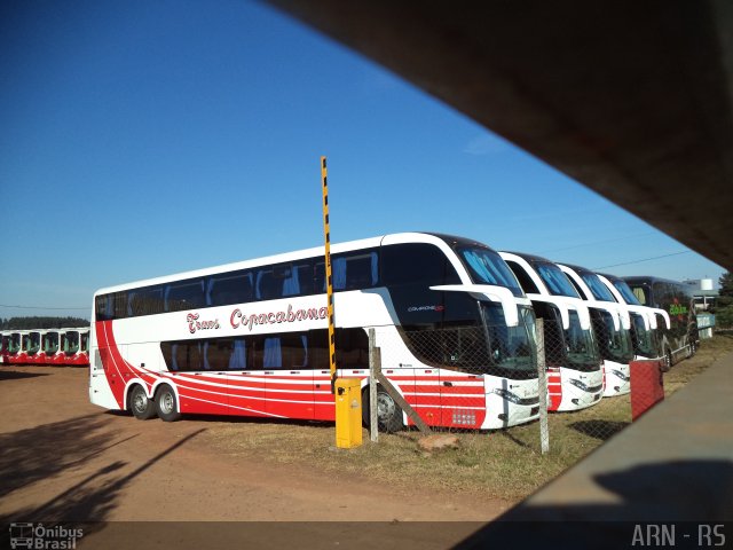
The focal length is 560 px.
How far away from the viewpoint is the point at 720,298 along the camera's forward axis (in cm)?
5178

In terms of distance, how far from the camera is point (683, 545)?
4.29 feet

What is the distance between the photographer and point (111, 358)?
54.7ft

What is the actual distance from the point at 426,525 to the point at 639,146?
485 cm

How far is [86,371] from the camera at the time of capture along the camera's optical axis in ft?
117

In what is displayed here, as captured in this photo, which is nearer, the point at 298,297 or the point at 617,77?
the point at 617,77

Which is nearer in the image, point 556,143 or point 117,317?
point 556,143

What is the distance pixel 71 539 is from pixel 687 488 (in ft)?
18.7

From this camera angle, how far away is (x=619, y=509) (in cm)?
126

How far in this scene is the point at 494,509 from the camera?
5855 millimetres

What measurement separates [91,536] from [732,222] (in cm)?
592

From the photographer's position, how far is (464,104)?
3.49ft

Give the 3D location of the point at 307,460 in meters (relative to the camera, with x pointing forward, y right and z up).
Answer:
(8.66, -0.92, -2.87)

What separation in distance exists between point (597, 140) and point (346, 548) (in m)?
4.48

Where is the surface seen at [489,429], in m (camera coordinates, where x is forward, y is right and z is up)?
(9.34, 2.06, -2.58)

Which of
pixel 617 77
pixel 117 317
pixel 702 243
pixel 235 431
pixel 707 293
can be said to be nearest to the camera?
pixel 617 77

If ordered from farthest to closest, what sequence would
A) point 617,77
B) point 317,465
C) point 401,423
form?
point 401,423 → point 317,465 → point 617,77

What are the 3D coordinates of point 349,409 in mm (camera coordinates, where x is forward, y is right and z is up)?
(9031, -269, -2179)

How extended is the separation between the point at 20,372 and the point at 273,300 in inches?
1279

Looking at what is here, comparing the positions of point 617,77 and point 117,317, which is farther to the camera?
point 117,317

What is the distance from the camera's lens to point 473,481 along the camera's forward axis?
6.81 metres

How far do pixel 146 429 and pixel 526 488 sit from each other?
1013 cm

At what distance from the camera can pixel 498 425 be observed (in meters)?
9.23
